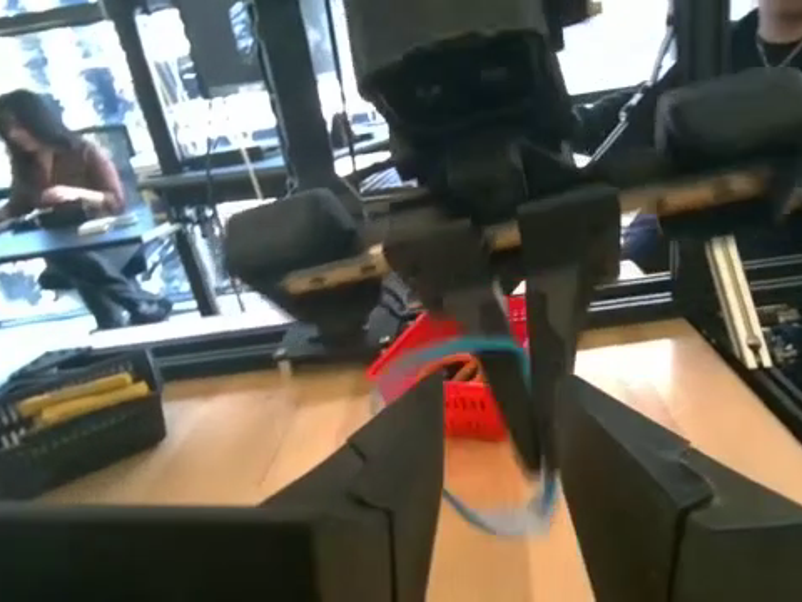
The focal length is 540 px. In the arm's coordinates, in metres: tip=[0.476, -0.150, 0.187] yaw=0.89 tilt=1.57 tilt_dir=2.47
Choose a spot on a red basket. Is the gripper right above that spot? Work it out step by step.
Red basket: pixel (473, 417)
Going straight down, the gripper lands: below the picture
Offset right in the picture ≈ -0.013 m
Offset up in the picture ≈ 0.244 m
Picture right, in the arm's axes = (cos(yaw), sin(yaw)) = (cos(0.89), sin(0.89)) = (0.629, 0.777)
Picture up, in the arm's axes = (-sin(yaw), cos(yaw)) = (-0.777, 0.629)
Move = offset right * picture right + offset up * picture up = -0.013 * (0.629, 0.777) + 0.244 * (-0.777, 0.629) = (-0.198, 0.143) m
New position = tip + move = (0.476, -0.150) + (-0.198, 0.143) = (0.278, -0.007) m
Length of the move = sqrt((-0.198)^2 + 0.143^2) = 0.244 m
Lined up (within 0.02 m)? 0.244 >= 0.02, so no
